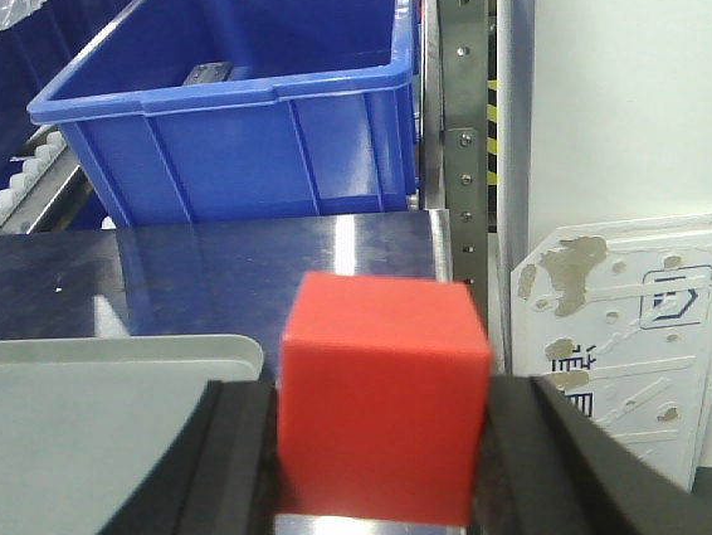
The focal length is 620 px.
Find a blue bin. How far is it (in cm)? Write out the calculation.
Position in the image: (306, 131)
Edges: (31, 102), (410, 90)
Span in pixels = sqrt((410 - 31)**2 + (102 - 90)**2) = 379 px
Physical span ~ 34.3 cm
Depth = focal length * physical span / span in pixels = 620 * 34.3 / 379 = 56.1 cm
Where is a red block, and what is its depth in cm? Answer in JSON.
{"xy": [384, 380], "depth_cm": 9.7}
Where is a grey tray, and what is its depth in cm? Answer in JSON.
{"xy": [77, 417], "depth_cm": 40.6}
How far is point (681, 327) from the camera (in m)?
0.90
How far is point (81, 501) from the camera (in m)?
0.35
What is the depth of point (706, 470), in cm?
107.5
